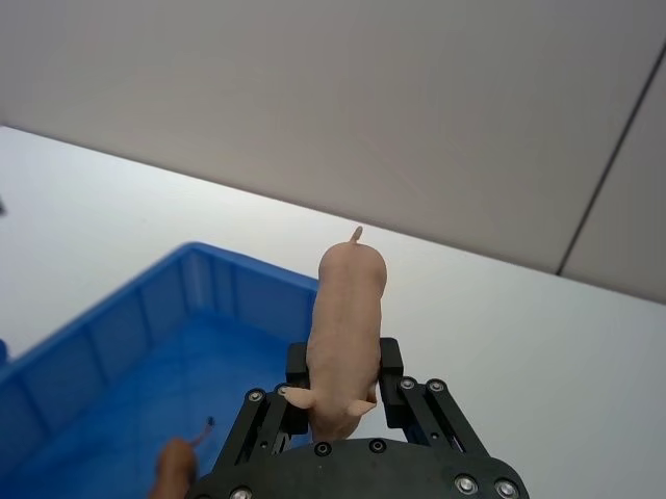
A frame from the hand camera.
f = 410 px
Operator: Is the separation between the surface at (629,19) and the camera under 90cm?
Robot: yes
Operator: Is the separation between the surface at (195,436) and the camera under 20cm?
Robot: no
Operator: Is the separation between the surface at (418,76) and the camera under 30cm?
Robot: no
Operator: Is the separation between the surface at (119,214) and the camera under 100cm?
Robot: yes
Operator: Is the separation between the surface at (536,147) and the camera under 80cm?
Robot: yes
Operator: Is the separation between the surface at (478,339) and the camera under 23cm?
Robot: no
